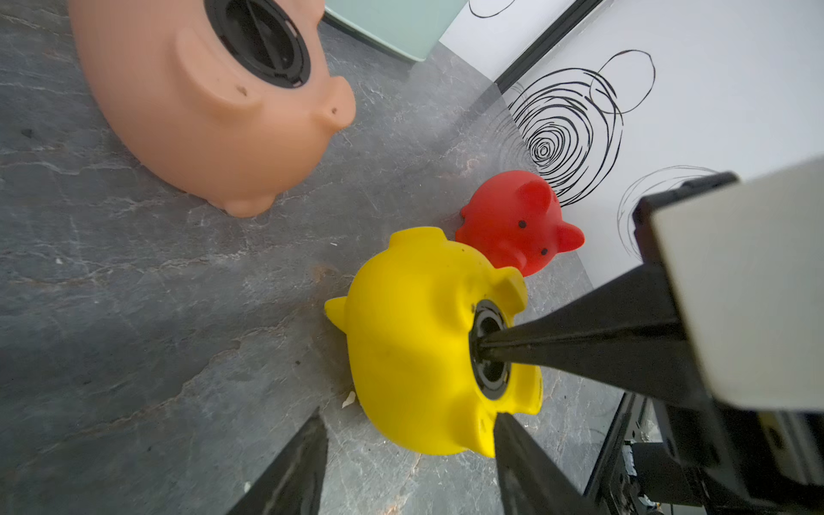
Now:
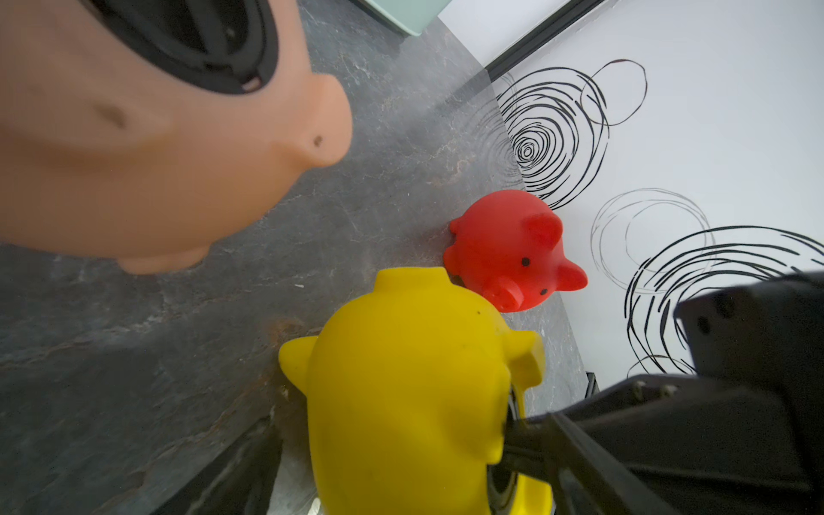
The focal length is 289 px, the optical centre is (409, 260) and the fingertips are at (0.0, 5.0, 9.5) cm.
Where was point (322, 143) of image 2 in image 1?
[337, 112]
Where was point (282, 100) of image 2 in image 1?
[314, 91]
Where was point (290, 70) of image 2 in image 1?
[317, 76]
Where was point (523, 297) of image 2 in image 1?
[526, 259]
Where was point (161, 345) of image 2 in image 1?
[246, 268]
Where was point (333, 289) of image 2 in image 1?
[359, 249]
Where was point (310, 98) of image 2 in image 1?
[329, 89]
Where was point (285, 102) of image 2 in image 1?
[315, 92]
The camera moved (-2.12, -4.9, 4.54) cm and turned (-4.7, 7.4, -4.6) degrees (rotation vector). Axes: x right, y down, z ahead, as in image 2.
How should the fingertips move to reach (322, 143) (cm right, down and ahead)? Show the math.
Match in image 1: (337, 112)
Lens distortion: small, but non-square pixels can throw off triangulation
Depth ≈ 8.1 cm
Right of the camera ≈ -2.4 cm
Down from the camera ≈ -3.1 cm
From the fingertips = (right, down, depth) − fingertips = (-2.4, -3.1, 8.1) − (0.0, 5.0, 9.5) = (-2.4, -8.1, -1.4) cm
Is that point where the fingertips would close? no
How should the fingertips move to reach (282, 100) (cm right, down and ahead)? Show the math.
Match in image 1: (314, 91)
Lens distortion: small, but non-square pixels can throw off triangulation
Depth ≈ 7.8 cm
Right of the camera ≈ -3.4 cm
Down from the camera ≈ -4.1 cm
From the fingertips = (right, down, depth) − fingertips = (-3.4, -4.1, 7.8) − (0.0, 5.0, 9.5) = (-3.4, -9.1, -1.7) cm
Is that point where the fingertips would close? no
